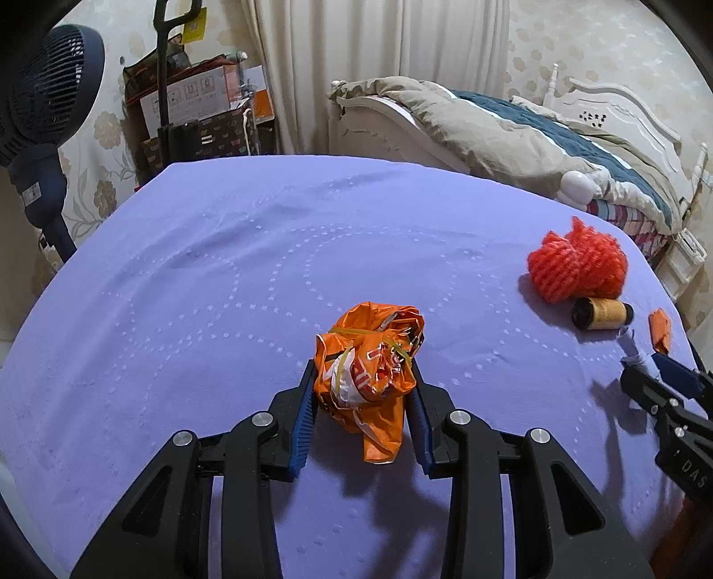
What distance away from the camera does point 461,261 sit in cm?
19.6

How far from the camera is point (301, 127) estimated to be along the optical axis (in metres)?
1.53

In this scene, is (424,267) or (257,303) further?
(424,267)

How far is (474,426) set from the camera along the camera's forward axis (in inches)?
2.73

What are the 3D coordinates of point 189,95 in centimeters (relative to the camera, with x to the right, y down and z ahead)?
(-56.8, -68.2, 58.1)

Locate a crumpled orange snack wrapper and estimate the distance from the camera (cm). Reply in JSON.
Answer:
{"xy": [370, 356], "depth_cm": 8.9}

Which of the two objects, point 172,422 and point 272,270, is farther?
point 272,270

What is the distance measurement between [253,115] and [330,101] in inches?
22.96

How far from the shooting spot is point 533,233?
0.758ft

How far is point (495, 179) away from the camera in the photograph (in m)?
0.40

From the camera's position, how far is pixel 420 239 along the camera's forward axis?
210 mm

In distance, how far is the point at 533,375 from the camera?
0.435ft

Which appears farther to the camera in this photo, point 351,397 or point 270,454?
point 351,397

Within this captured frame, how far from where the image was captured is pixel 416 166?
0.32 meters

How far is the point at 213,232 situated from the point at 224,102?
0.83 meters

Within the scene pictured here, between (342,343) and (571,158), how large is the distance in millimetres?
562

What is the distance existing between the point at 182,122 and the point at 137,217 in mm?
502

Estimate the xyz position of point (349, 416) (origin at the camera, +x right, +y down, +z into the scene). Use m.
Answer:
(-0.004, 0.041, 0.089)

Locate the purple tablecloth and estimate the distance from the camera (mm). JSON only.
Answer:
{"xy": [223, 267], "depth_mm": 181}
